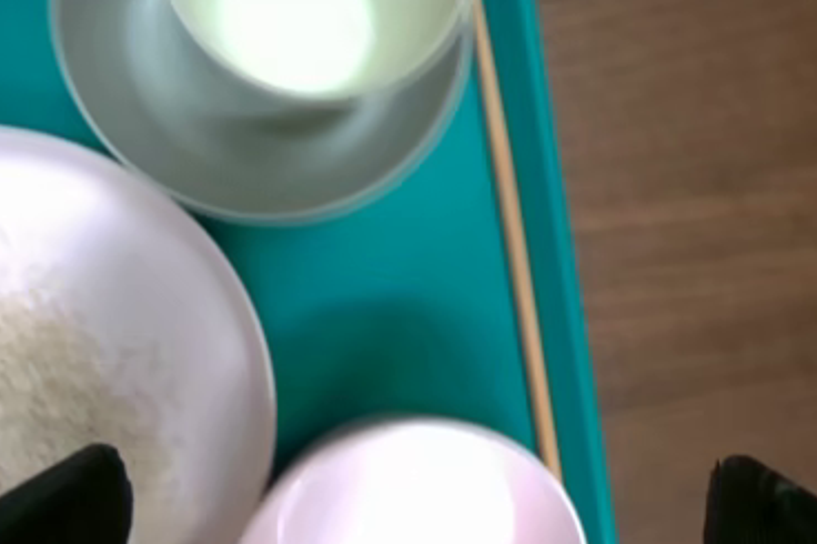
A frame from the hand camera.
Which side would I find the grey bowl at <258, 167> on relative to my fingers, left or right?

Left.

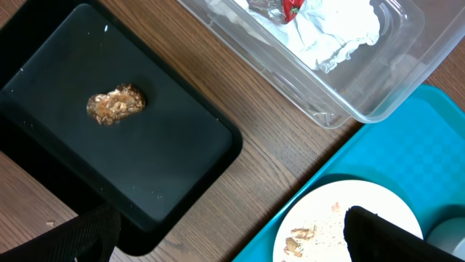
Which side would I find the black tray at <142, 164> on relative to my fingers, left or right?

Left.

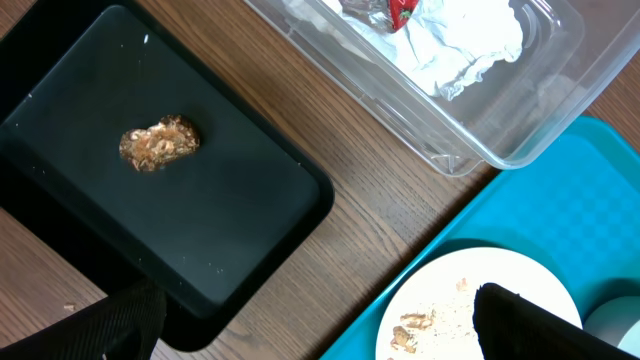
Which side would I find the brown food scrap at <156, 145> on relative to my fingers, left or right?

Left.

